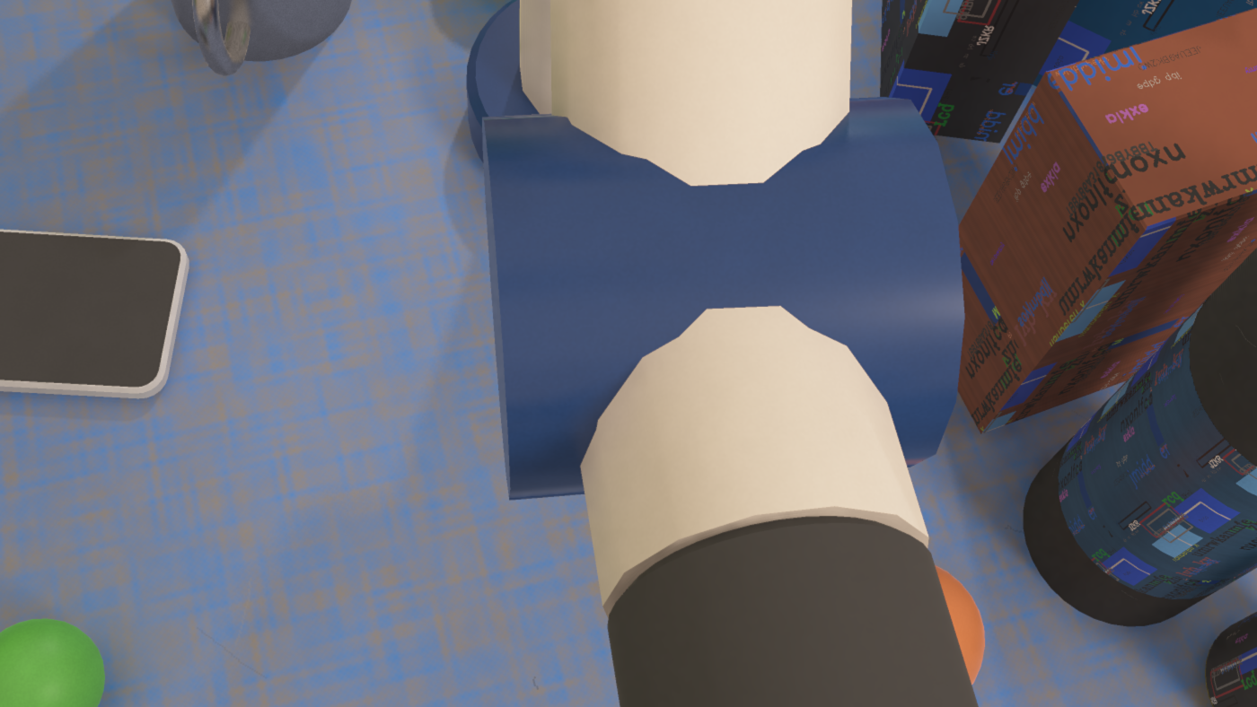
<question>Is the distance from the camera to the box near <1108, 218> smaller than the distance from the camera to the spot at <811, 51>? (Y/N)</question>
<answer>N</answer>
<question>Okay, the spot at <438, 170> versus the spot at <1026, 676>: which one's closer to the camera?</question>
<answer>The spot at <1026, 676></answer>
<question>Tell me which of the spot at <954, 196> and the spot at <1086, 549> sits nearer to the lens.</question>
<answer>The spot at <1086, 549></answer>
<question>What's the range from the camera to the spot at <977, 493>?</question>
<answer>547 mm</answer>
<question>Please tell me the depth of the spot at <957, 208> as seen from the camera.</question>
<answer>605 mm</answer>
